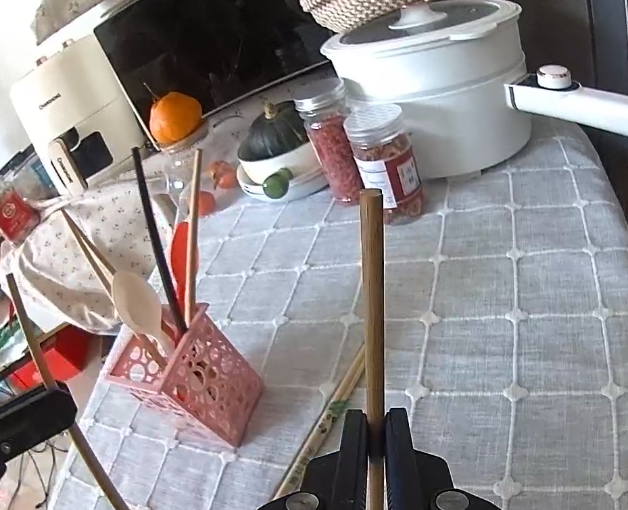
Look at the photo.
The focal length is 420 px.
1. what depth is the point at [113, 198] at
A: 706 millimeters
B: 1408 millimeters
A
2. In the actual world, the point at [595, 344] is how far from the point at [553, 92]?
A: 386 millimeters
B: 242 millimeters
B
3. Is the point at [595, 344] in front of the point at [65, 171], as seen from the camera?
A: No
B: Yes
B
4. How far is the point at [305, 504] from where the picture was taken?
A: 72 millimeters
B: 38 millimeters
A
5. Could you estimate how far the point at [467, 336] is from the camera?
A: 624 millimeters
B: 1297 millimeters
C: 2697 millimeters
D: 300 millimeters
D
6. What's the camera depth reading for the point at [84, 501]?
A: 192 millimeters
B: 320 millimeters
B
